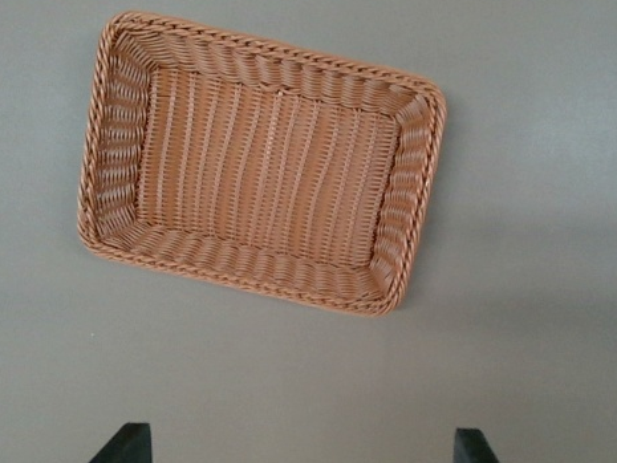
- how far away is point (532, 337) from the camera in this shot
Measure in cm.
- About 58 centimeters
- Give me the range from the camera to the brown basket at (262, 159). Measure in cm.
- About 57 centimeters
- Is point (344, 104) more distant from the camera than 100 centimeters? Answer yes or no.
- No
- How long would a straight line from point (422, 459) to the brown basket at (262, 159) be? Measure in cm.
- About 40 centimeters
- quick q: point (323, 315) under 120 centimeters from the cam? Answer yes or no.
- Yes
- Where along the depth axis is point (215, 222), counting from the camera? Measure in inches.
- About 23 inches
